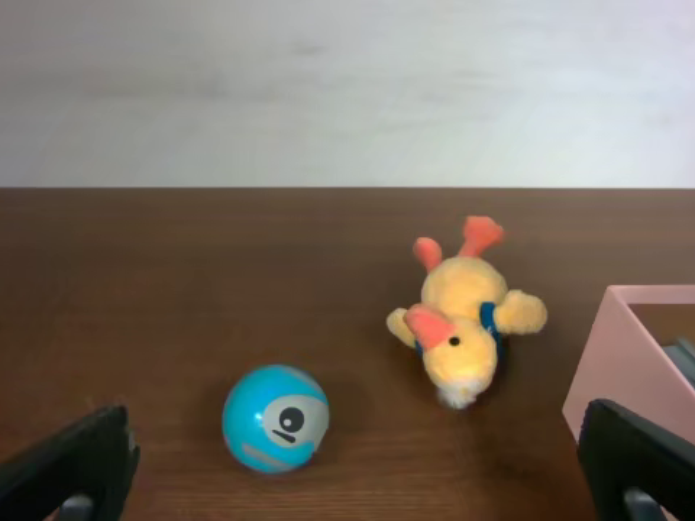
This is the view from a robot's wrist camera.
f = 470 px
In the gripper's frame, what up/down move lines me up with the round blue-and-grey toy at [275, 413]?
4.1 in down
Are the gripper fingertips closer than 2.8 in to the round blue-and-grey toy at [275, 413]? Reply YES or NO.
NO
